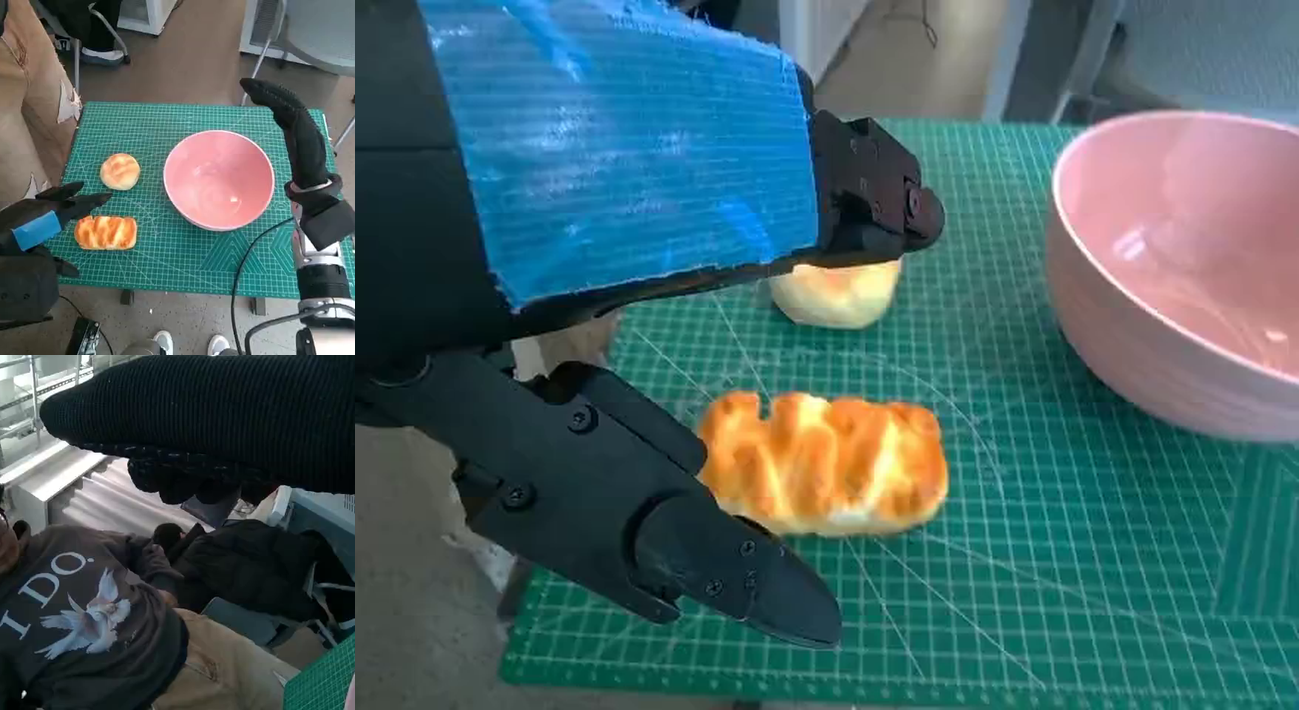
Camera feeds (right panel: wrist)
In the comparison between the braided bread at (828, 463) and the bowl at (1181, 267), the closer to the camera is the braided bread.
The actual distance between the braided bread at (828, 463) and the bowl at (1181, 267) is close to 10.3 inches.
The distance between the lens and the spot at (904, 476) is 9.4 inches.
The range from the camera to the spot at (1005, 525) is 10.5 inches.
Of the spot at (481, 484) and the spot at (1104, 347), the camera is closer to the spot at (481, 484).
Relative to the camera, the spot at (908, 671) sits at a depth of 9.0 inches.
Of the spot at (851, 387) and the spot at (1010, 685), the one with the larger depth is the spot at (851, 387).
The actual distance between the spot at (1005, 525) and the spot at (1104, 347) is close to 3.6 inches.
